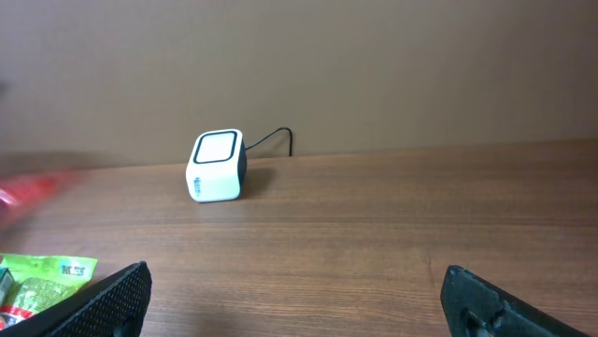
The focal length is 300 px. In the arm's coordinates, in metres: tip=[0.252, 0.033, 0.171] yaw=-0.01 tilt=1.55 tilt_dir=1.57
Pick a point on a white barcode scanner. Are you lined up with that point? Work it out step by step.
White barcode scanner: pixel (217, 167)
Spot straight below the gripper: below the picture
Gap right in the picture ≈ -0.150 m
Gap up in the picture ≈ 0.375 m
Picture right, in the arm's axes = (cos(yaw), sin(yaw)) = (cos(-0.01), sin(-0.01)) = (1.000, -0.010)
Picture up, in the arm's axes = (-sin(yaw), cos(yaw)) = (0.010, 1.000)
Move = gap right × picture right + gap up × picture up = -0.150 × (1.000, -0.010) + 0.375 × (0.010, 1.000) = (-0.146, 0.377) m
New position = tip + move = (0.252, 0.033) + (-0.146, 0.377) = (0.106, 0.410) m
Distance to move = √((-0.146)² + 0.377²) = 0.404 m
Lined up (within 0.02 m)? 0.404 ≥ 0.02, so no
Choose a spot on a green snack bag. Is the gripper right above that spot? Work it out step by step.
Green snack bag: pixel (50, 276)
Spot straight below the gripper: below the picture
Gap right in the picture ≈ -0.322 m
Gap up in the picture ≈ 0.195 m
Picture right, in the arm's axes = (cos(yaw), sin(yaw)) = (cos(-0.01), sin(-0.01)) = (1.000, -0.010)
Picture up, in the arm's axes = (-sin(yaw), cos(yaw)) = (0.010, 1.000)
Move = gap right × picture right + gap up × picture up = -0.322 × (1.000, -0.010) + 0.195 × (0.010, 1.000) = (-0.320, 0.198) m
New position = tip + move = (0.252, 0.033) + (-0.320, 0.198) = (-0.068, 0.231) m
Distance to move = √((-0.320)² + 0.198²) = 0.376 m
Lined up (within 0.02 m)? 0.376 ≥ 0.02, so no
